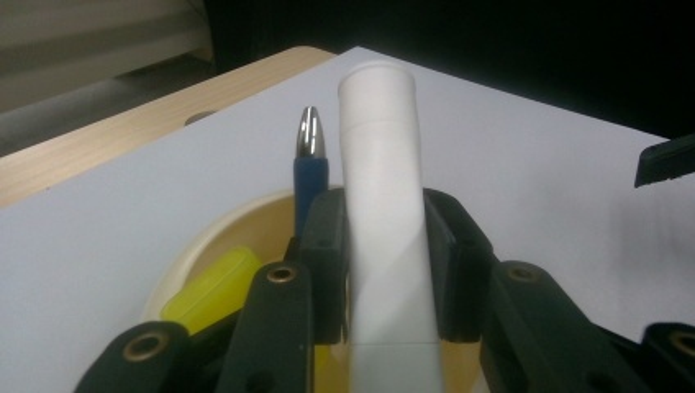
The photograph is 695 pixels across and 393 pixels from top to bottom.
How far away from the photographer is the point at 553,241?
9.74 inches

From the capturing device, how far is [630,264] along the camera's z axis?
237 mm

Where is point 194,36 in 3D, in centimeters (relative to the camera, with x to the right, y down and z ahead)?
(-68.4, -71.3, 157.4)

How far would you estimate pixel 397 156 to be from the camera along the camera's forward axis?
0.089 metres

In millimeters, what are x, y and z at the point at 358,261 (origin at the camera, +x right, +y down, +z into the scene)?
(3, 16, 87)

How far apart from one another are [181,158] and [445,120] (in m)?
0.252

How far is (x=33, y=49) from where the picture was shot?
1.093m

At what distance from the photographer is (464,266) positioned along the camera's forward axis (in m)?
0.075

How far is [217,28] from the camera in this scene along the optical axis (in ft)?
4.461

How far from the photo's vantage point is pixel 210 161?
0.288 metres

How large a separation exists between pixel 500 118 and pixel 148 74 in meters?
2.000

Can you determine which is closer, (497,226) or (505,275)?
(505,275)

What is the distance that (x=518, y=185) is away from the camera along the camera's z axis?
0.957ft

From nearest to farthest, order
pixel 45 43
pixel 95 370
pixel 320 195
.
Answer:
pixel 95 370 → pixel 320 195 → pixel 45 43

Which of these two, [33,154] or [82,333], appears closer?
[82,333]

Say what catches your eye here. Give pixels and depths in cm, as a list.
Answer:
- plain white cylinder [384, 221]: 8.7 cm

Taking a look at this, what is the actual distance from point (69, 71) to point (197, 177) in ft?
4.317

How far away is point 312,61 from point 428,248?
0.473 m
